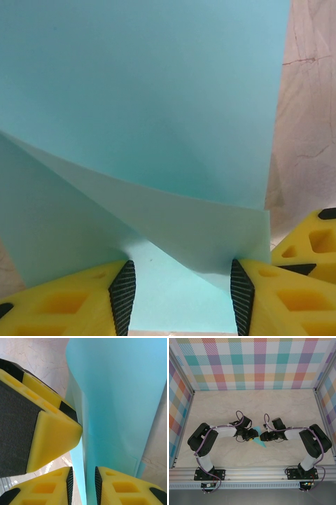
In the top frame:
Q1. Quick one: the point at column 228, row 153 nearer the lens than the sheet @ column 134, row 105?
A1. No.

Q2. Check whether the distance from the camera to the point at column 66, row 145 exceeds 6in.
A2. No.

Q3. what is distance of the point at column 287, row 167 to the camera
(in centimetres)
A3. Approximately 12.9cm.

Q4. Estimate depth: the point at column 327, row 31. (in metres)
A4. Maybe 0.108m.

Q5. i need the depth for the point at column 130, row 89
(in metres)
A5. It's about 0.070m away.

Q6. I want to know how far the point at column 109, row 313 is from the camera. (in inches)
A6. Looks like 2.6in.

